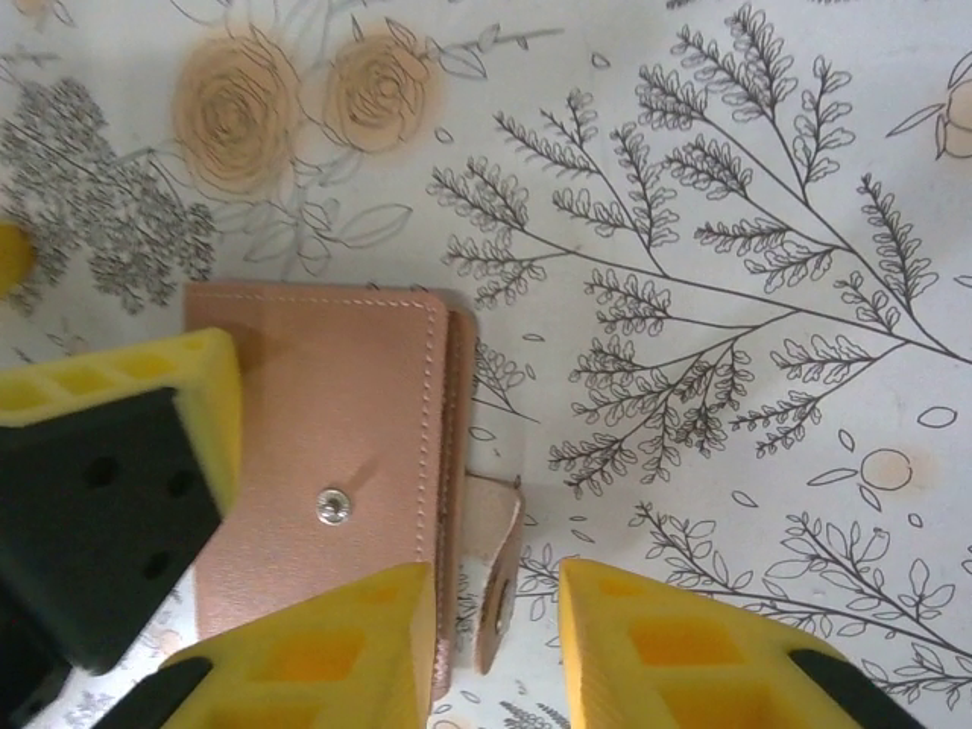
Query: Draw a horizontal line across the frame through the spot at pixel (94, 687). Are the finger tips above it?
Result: yes
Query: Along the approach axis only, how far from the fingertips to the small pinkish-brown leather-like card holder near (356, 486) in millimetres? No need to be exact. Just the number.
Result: 50
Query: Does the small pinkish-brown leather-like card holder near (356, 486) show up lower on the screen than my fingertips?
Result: no
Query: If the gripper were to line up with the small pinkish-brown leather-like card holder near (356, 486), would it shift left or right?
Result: left
